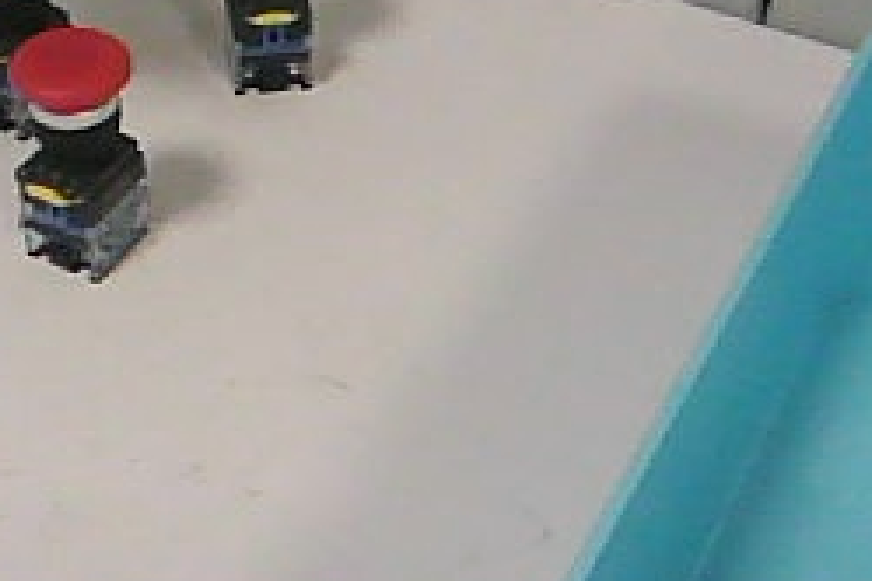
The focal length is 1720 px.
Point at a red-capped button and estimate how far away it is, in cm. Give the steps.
Position in the image: (75, 68)
Edges: (12, 70), (131, 70)
Size in the image = 131 − 12 = 119 px
Actual size ≈ 3.7 cm
Distance = focal length × actual size / size in the image = 1720 × 3.7 / 119 = 53.5 cm
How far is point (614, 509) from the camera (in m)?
0.364
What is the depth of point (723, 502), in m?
0.484
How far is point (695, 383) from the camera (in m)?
0.395
